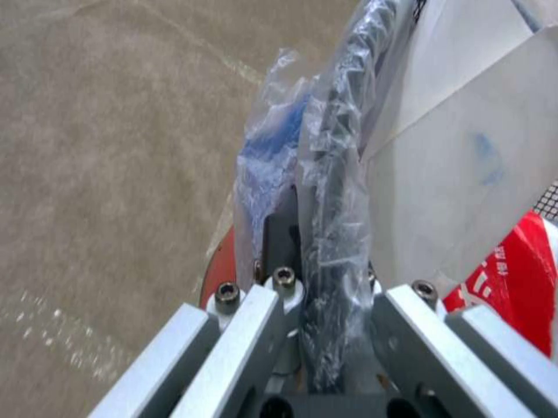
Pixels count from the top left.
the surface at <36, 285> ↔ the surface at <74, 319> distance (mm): 74
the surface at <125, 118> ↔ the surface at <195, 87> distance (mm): 172
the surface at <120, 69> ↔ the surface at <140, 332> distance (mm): 478
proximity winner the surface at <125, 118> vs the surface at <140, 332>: surface at <140, 332>
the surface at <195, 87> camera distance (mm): 696
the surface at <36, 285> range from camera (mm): 431
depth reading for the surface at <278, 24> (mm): 907
